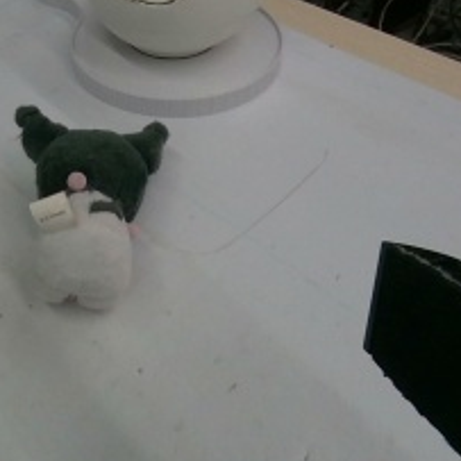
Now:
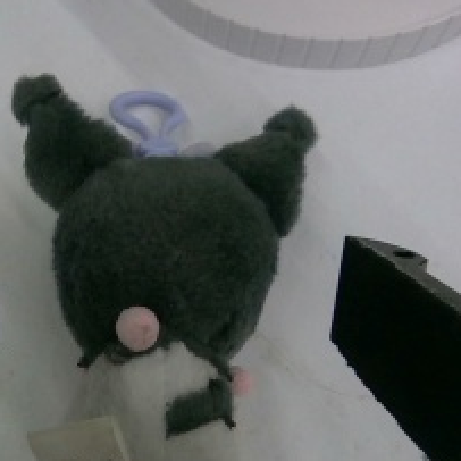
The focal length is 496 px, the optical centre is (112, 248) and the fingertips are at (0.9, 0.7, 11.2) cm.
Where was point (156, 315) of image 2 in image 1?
[85, 178]
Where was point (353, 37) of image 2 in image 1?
[189, 98]
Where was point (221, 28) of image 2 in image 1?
[123, 99]
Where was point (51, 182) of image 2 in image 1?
[35, 147]
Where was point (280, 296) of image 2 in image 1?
[159, 214]
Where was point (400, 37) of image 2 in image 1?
[213, 99]
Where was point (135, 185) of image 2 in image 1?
[75, 134]
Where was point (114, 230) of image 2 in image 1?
[66, 147]
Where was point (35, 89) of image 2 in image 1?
[26, 110]
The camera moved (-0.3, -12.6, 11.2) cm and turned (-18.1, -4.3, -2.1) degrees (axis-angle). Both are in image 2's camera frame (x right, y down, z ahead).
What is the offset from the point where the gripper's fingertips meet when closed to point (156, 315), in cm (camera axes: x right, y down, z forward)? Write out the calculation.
In image 1: (85, 178)
Lens distortion: small
With the camera's turn undone = (85, 178) rotated by (18.1, 4.3, 2.1) degrees = (128, 4)
Disparity in y = 4 - 315 = -311 px
Pixels from centre = 4 - 248 = -244 px
Depth = (focal length × move down - pixels from centre × move ahead) / disparity = (496 × (-12.6) - (-244) × 11.2) / (-311) = (-6249.6 - (-2732.8)) / (-311) = -3516.8 / (-311) = 11.3 cm
Right of the camera = (x - centre x) × depth / focal length = (156 - 112) × 11.3 / 496 = 1.0 cm
Down from the camera = (y - centre y) × depth / focal length = (315 - 248) × 11.3 / 496 = 1.5 cm
Offset = (right, down, depth) - fingertips = (1.0, 1.5, 11.3) - (0.9, 0.7, 11.2) = (0.1, 0.8, 0.1) cm
Between the fingers? yes
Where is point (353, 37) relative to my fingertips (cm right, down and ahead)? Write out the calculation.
In image 1: (189, 98)
Lens distortion: small
With the camera's turn undone = (189, 98) rotated by (18.1, 4.3, 2.1) degrees = (254, -98)
Disparity in y = -98 - 37 = -135 px
Pixels from centre = -98 - 248 = -346 px
Depth = (focal length × move down - pixels from centre × move ahead) / disparity = (496 × (-12.6) - (-346) × 11.2) / (-135) = (-6249.6 - (-3875.2)) / (-135) = -2374.4 / (-135) = 17.6 cm
Right of the camera = (x - centre x) × depth / focal length = (353 - 112) × 17.6 / 496 = 8.6 cm
Down from the camera = (y - centre y) × depth / focal length = (37 - 248) × 17.6 / 496 = -7.5 cm
Offset = (right, down, depth) - fingertips = (8.6, -7.5, 17.6) - (0.9, 0.7, 11.2) = (7.7, -8.2, 6.4) cm
Between the fingers? no
